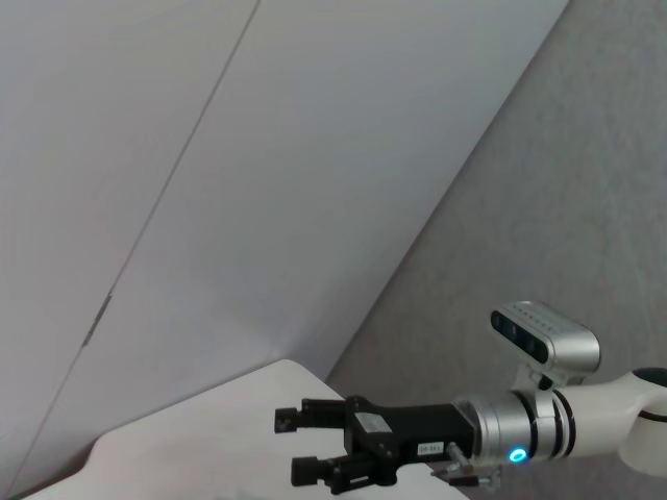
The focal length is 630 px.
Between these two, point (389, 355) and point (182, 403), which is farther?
point (389, 355)

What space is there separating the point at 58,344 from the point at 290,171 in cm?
23.5

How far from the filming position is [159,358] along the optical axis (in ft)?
1.851

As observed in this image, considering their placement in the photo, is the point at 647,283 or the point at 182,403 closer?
the point at 182,403

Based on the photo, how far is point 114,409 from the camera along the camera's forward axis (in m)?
0.550

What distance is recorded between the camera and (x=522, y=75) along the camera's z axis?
103.9 centimetres

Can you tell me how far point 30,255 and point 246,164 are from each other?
0.595ft

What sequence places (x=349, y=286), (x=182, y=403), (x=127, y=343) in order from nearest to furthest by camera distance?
(x=127, y=343) < (x=182, y=403) < (x=349, y=286)

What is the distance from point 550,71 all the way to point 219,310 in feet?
2.329

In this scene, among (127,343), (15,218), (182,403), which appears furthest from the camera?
(182,403)

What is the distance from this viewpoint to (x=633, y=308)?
3.348ft

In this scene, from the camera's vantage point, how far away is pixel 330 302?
0.919m

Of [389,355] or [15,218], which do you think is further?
[389,355]

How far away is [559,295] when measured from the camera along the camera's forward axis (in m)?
1.064

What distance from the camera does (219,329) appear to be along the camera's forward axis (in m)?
0.636

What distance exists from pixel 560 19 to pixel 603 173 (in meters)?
0.252

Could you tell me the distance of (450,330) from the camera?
1.149m

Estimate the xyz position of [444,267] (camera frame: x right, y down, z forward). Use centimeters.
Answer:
(21.1, 2.6, 113.7)

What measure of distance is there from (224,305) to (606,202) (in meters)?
0.688

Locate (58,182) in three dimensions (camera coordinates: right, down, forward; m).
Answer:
(-0.142, -0.037, 0.341)

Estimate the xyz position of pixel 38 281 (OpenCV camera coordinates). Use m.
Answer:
(-0.169, 0.017, 0.375)

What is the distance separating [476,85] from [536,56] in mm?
225

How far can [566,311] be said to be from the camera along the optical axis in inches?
41.84
